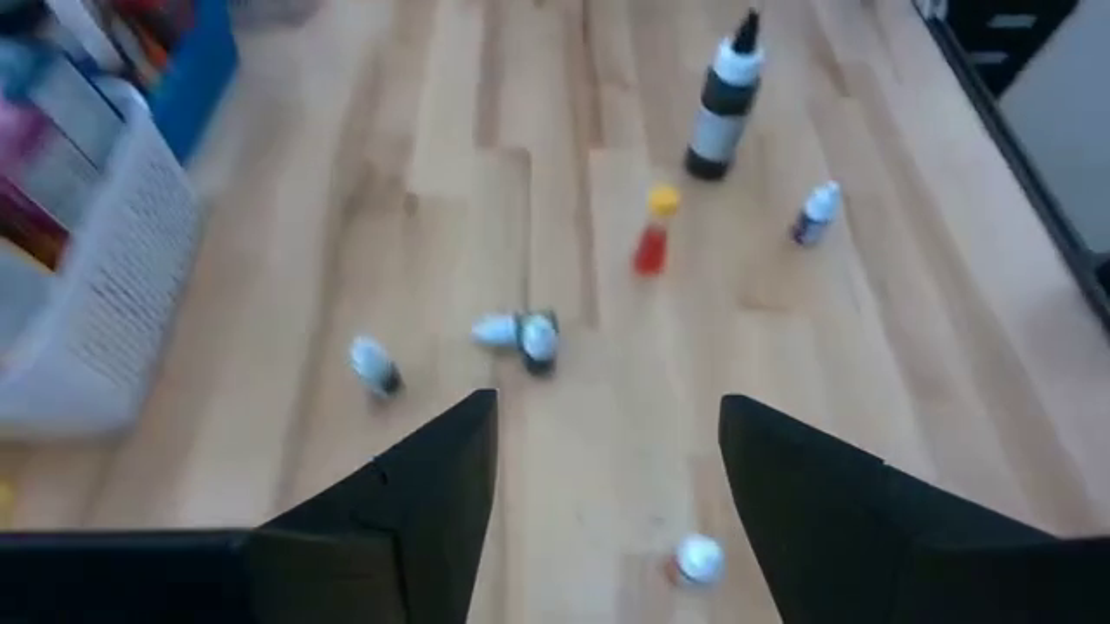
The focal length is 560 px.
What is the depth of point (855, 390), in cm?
32.3
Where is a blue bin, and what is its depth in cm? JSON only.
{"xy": [198, 75], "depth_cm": 40.3}
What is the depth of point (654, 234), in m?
0.337
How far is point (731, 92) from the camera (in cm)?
34.2
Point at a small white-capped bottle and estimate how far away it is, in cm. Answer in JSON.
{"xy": [826, 198], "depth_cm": 34.7}
